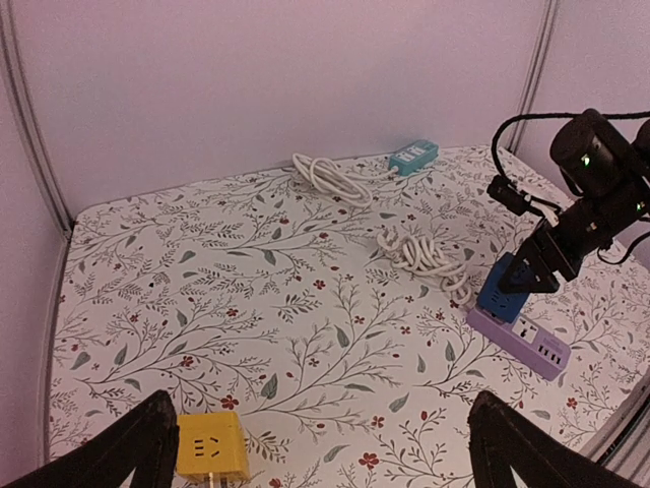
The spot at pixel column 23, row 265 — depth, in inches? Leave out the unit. 15.5
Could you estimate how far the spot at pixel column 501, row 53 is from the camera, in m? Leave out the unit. 0.719
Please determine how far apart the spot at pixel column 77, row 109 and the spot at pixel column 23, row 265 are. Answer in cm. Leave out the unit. 27.8
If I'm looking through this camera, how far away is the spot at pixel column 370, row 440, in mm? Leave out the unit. 322
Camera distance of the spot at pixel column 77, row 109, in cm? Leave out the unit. 46.9
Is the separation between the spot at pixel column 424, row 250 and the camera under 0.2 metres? No.
